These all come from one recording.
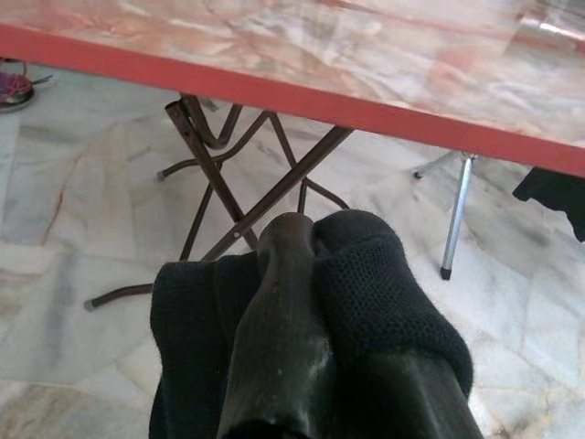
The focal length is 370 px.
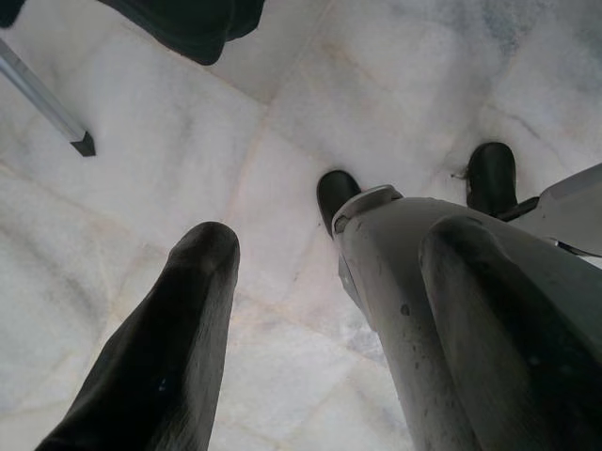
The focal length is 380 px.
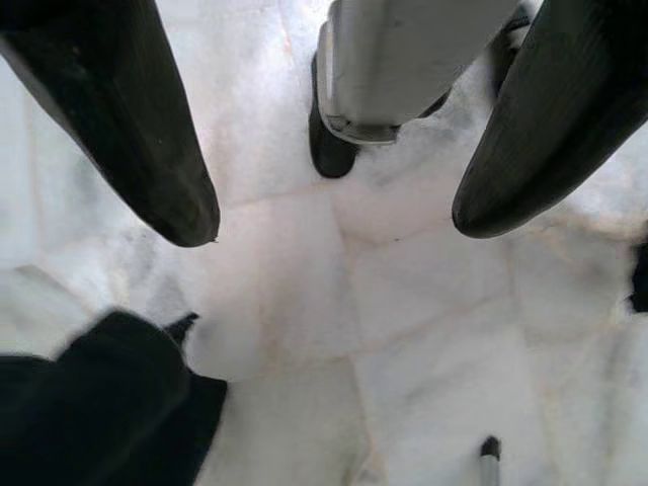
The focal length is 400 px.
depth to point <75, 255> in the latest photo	60 cm
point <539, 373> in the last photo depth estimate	67 cm
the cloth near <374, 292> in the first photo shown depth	6 cm
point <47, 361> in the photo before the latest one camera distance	64 cm
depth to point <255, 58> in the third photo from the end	16 cm
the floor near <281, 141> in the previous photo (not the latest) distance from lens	56 cm
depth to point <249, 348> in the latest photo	62 cm
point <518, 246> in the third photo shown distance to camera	66 cm
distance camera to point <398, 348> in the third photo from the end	6 cm
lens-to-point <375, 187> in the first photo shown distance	126 cm
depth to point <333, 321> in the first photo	6 cm
